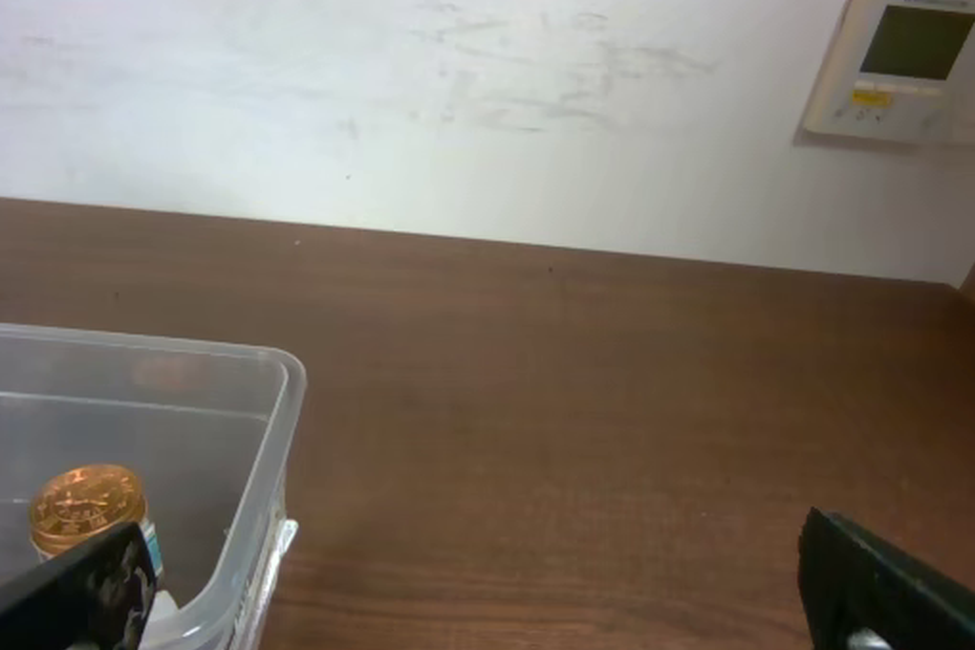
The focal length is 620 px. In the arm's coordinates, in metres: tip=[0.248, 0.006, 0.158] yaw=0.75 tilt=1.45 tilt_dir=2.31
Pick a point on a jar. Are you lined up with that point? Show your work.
Jar: at (92, 499)
Where the gripper would land if it went straight down: below the image
Offset right in the image ≈ -0.127 m
Offset up in the image ≈ 0.104 m
Image right, in the arm's axes = (cos(yaw), sin(yaw)) = (cos(0.75), sin(0.75)) = (0.732, 0.682)
Image up, in the arm's axes = (-sin(yaw), cos(yaw)) = (-0.682, 0.732)
Move = offset right · image right + offset up · image up = -0.127 · (0.732, 0.682) + 0.104 · (-0.682, 0.732) = (-0.164, -0.010) m
Target = tip + move = (0.248, 0.006) + (-0.164, -0.010) = (0.084, -0.004) m
Length of the move = √((-0.164)² + (-0.010)²) = 0.164 m
Lined up (within 0.02 m)? 0.164 ≥ 0.02, so no
